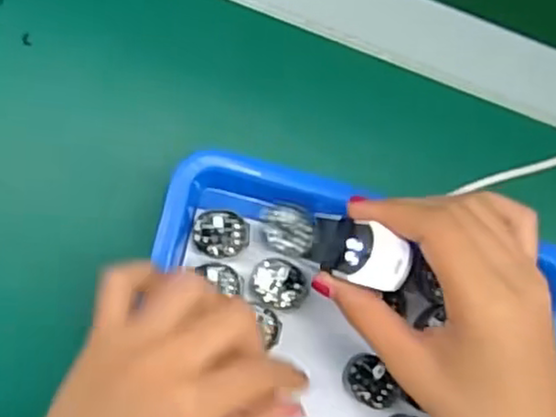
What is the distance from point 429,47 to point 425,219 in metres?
0.141

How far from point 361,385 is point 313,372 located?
27 millimetres

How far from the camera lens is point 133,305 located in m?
0.288

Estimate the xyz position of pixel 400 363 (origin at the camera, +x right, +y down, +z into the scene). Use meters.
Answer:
(0.051, 0.065, 0.291)

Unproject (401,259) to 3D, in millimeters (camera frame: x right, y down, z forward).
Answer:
(52, 22, 293)

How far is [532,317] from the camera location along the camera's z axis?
10.81 inches

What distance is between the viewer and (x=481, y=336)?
26.9cm

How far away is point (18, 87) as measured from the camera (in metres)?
0.351

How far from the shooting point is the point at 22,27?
35.1 cm

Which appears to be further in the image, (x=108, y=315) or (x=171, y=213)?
(x=171, y=213)

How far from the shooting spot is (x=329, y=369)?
366mm

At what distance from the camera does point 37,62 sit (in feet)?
1.159

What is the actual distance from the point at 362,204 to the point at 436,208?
32mm

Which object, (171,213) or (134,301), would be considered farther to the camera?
(171,213)

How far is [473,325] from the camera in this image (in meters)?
0.268

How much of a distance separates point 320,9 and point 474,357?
206mm

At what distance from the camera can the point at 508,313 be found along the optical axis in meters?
0.267

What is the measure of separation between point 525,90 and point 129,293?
0.789 ft

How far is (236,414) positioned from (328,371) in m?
0.091

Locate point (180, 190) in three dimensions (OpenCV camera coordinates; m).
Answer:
(-0.048, -0.009, 0.336)
